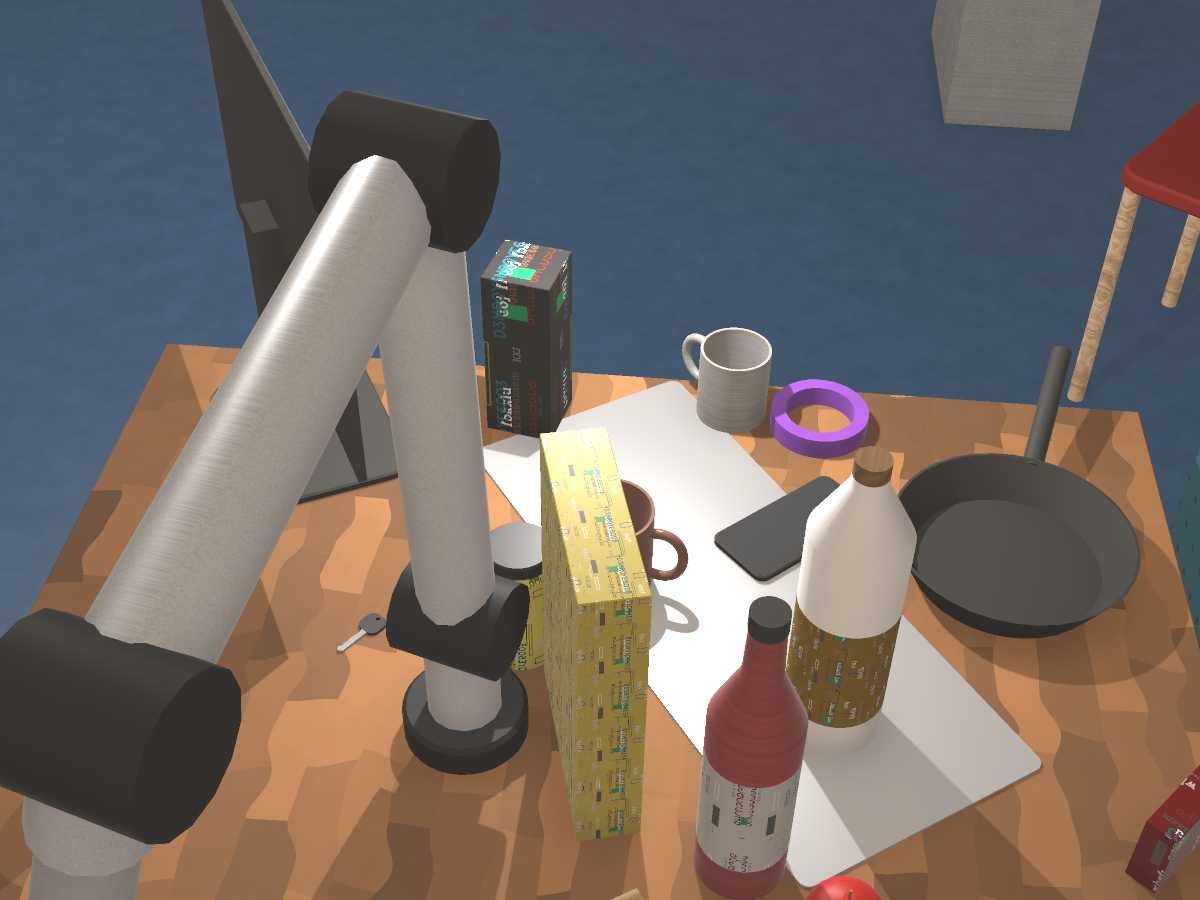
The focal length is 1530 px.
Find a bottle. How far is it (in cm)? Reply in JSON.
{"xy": [751, 764], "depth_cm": 111.6}
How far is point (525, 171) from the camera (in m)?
3.272
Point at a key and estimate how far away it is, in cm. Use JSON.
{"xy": [367, 627], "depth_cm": 144.8}
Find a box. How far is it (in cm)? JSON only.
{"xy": [594, 631], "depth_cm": 110.6}
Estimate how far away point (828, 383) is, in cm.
170.2
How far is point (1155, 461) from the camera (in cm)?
259.1
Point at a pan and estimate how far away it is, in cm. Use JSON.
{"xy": [1020, 535], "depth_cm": 155.2}
